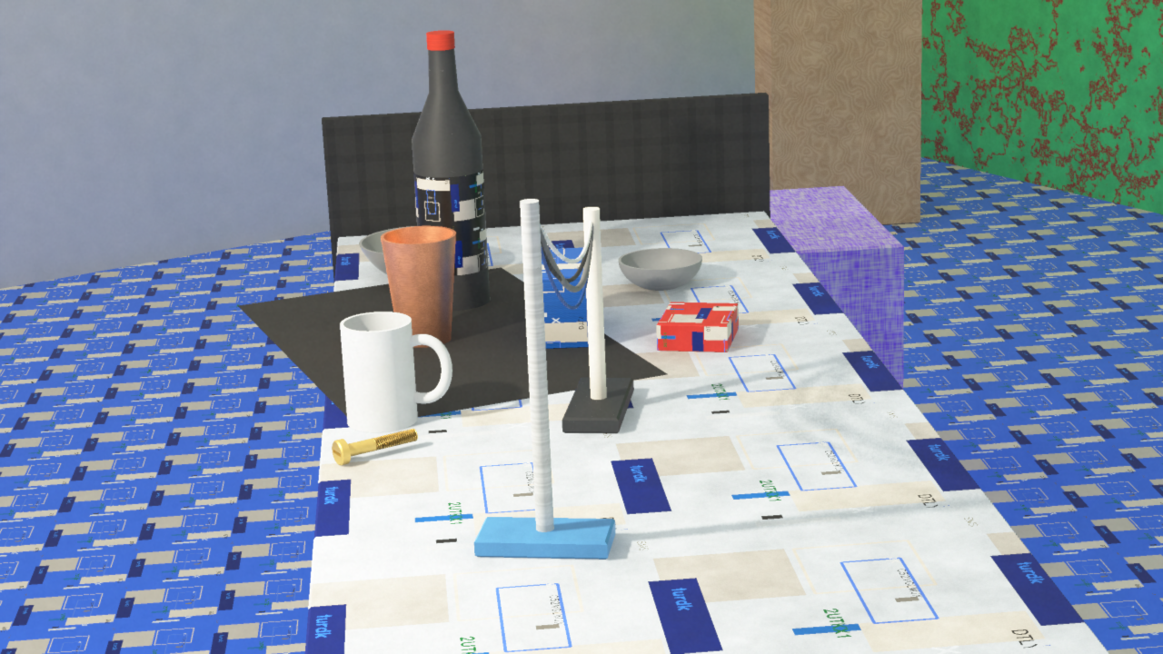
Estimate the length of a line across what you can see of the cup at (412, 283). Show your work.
Real size ≈ 6.5 cm
Edges: (389, 282), (452, 285)
Apparent size = sqrt((452 - 389)^2 + (285 - 282)^2) = 63 px
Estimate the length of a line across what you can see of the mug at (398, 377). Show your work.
Real size ≈ 11.1 cm
Edges: (393, 312), (402, 428)
Apparent size = sqrt((402 - 393)^2 + (428 - 312)^2) = 116 px
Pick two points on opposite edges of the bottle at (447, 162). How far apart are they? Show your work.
Real size ≈ 30.4 cm
Edges: (440, 31), (456, 309)
Apparent size = sqrt((456 - 440)^2 + (309 - 31)^2) = 278 px
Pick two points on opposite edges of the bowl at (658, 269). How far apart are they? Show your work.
Real size ≈ 8.7 cm
Edges: (621, 269), (699, 269)
Apparent size = 699 - 621 = 78 px
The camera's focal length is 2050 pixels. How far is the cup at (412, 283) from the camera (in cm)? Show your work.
Depth = focal length * real size / apparent size = 2050 * 6.5 / 63 = 211.5 cm
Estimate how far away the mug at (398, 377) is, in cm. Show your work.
Depth = focal length * real size / apparent size = 2050 * 11.1 / 116 = 196.2 cm
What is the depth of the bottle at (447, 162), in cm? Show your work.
Depth = focal length * real size / apparent size = 2050 * 30.4 / 278 = 224.2 cm
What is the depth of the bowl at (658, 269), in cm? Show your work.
Depth = focal length * real size / apparent size = 2050 * 8.7 / 78 = 228.7 cm
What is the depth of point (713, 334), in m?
2.073
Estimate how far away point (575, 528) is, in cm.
160.7
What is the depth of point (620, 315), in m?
2.218
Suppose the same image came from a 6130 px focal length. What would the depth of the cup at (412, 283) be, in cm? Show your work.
Depth = focal length * real size / apparent size = 6130 * 6.5 / 63 = 632.5 cm
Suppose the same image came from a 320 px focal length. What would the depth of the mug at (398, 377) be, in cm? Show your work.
Depth = focal length * real size / apparent size = 320 * 11.1 / 116 = 30.6 cm
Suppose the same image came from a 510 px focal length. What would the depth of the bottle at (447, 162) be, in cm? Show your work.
Depth = focal length * real size / apparent size = 510 * 30.4 / 278 = 55.8 cm
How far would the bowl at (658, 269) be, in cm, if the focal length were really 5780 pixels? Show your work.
Depth = focal length * real size / apparent size = 5780 * 8.7 / 78 = 644.7 cm
